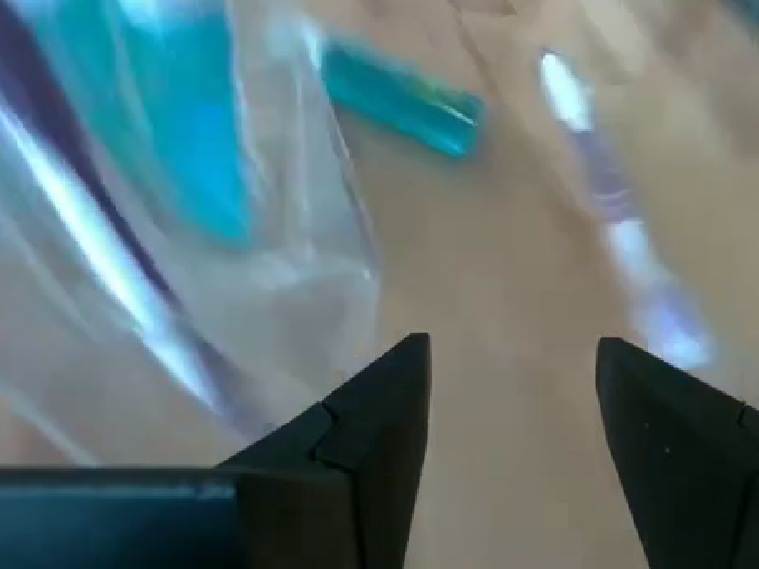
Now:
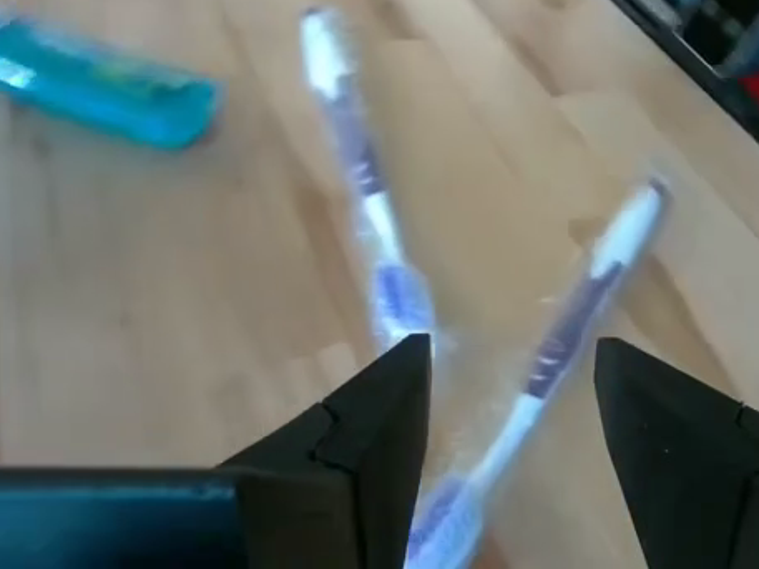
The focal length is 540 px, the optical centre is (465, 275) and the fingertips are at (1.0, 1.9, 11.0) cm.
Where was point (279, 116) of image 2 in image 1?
[533, 141]
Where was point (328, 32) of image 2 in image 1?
[569, 71]
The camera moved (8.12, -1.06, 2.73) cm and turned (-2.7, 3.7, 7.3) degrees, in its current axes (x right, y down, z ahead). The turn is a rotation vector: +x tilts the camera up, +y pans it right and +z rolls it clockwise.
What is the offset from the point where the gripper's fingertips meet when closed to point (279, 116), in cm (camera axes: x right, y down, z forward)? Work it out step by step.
Same point in image 1: (533, 141)
Lens distortion: small
Without the rotation = (533, 141) rotated by (2.7, -3.7, -7.3) degrees = (479, 109)
Disparity in x = 479 - 279 = 200 px
Pixels from centre = 479 - 465 = 14 px
Depth = (focal length · move right - pixels from centre · move ahead) / disparity = (540 · 8.12 - 14 · 2.73) / 200 = (4384.8 - 38.22) / 200 = 4346.58 / 200 = 21.7 cm
Right of the camera = (x - centre x) · depth / focal length = (279 - 465) · 21.7 / 540 = -7.5 cm
Down from the camera = (y - centre y) · depth / focal length = (116 - 275) · 21.7 / 540 = -6.4 cm
Offset = (right, down, depth) - fingertips = (-7.5, -6.4, 21.7) - (1.0, 1.9, 11.0) = (-8.5, -8.3, 10.7) cm
Would the fingertips close on that exact spot? no
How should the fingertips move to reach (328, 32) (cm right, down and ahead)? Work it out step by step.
Same point in image 1: (569, 71)
Lens distortion: small
Without the rotation = (569, 71) rotated by (2.7, -3.7, -7.3) degrees = (506, 34)
Disparity in x = 506 - 328 = 178 px
Pixels from centre = 506 - 465 = 41 px
Depth = (focal length · move right - pixels from centre · move ahead) / disparity = (540 · 8.12 - 41 · 2.73) / 178 = (4384.8 - 111.93) / 178 = 4272.87 / 178 = 24.0 cm
Right of the camera = (x - centre x) · depth / focal length = (328 - 465) · 24.0 / 540 = -6.1 cm
Down from the camera = (y - centre y) · depth / focal length = (32 - 275) · 24.0 / 540 = -10.8 cm
Offset = (right, down, depth) - fingertips = (-6.1, -10.8, 24.0) - (1.0, 1.9, 11.0) = (-7.1, -12.7, 13.0) cm
Would the fingertips close on that exact spot? no
